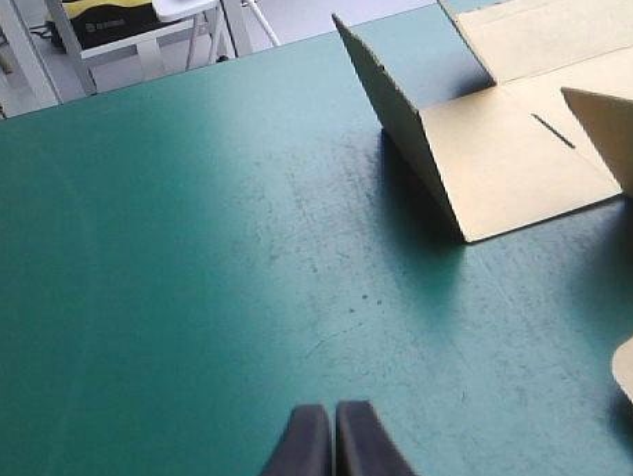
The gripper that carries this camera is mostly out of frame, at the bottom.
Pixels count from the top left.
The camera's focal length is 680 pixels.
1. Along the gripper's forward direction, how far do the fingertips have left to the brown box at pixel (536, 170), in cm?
The brown box at pixel (536, 170) lies ahead of the gripper tips, along the gripper axis, by 36.4cm.
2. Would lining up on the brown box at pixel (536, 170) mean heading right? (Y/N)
Y.
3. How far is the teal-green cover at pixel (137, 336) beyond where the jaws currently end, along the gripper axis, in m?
The forward distance from the fingertips along the approach axis to the teal-green cover at pixel (137, 336) is 0.276m.
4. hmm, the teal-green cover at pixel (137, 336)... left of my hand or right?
Compared with the jaws, the teal-green cover at pixel (137, 336) is off to the left.
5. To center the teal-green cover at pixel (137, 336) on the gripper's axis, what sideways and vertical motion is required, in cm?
The in-plane displacement from the gripper axis to the teal-green cover at pixel (137, 336) amounts to 11.2cm to the left and 11.1cm down.
